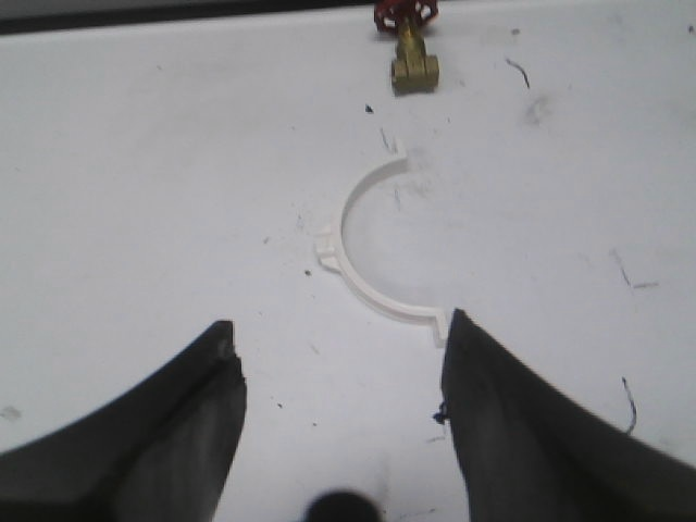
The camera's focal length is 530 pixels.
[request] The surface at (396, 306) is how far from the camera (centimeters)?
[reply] 33.9 centimeters
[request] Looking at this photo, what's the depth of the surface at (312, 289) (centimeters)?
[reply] 34.7 centimeters
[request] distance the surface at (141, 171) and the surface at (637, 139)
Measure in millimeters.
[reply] 362 millimeters
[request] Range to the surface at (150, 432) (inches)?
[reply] 2.9 inches
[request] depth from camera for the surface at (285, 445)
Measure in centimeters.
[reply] 30.6 centimeters
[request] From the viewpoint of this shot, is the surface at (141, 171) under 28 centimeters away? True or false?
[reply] False
